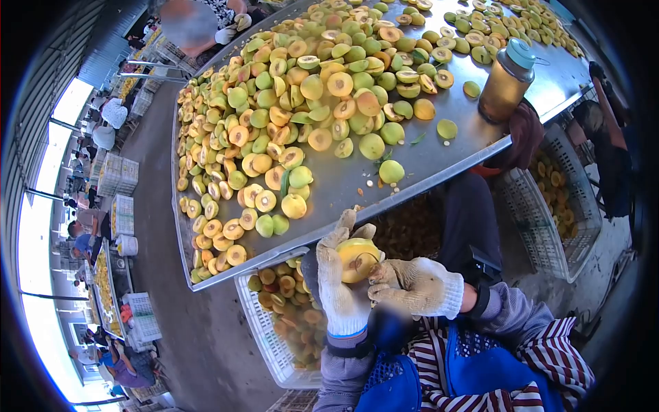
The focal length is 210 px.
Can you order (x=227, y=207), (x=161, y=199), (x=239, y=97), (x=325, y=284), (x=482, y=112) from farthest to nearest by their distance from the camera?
(x=161, y=199)
(x=227, y=207)
(x=239, y=97)
(x=482, y=112)
(x=325, y=284)

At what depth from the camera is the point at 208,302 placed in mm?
1122

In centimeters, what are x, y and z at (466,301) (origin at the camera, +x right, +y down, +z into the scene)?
(17.6, 12.1, 19.6)

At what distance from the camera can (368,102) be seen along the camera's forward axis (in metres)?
0.43

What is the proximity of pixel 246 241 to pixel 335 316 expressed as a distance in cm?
44.2

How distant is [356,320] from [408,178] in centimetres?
33.8

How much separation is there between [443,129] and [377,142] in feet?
0.57

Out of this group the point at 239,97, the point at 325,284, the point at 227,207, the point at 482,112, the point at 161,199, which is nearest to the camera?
the point at 325,284

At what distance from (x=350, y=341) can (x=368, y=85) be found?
1.750 feet

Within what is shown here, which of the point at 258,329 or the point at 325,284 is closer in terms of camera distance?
the point at 325,284

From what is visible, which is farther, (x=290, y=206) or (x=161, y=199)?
(x=161, y=199)

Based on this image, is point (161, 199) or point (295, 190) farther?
point (161, 199)

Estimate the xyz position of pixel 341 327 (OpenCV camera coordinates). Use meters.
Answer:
(0.022, 0.163, 0.243)

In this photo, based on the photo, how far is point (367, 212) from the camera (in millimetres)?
433

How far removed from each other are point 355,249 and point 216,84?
82.3 centimetres

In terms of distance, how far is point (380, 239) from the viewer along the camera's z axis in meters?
0.72

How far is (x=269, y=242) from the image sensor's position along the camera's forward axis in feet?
1.84

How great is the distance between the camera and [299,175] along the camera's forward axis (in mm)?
501

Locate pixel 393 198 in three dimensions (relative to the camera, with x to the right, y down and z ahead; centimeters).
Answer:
(14.0, -1.2, 41.5)

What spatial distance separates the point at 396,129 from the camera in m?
0.47

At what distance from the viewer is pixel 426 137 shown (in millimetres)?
458

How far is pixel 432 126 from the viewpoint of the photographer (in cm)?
45.5

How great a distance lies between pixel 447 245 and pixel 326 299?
0.32 metres
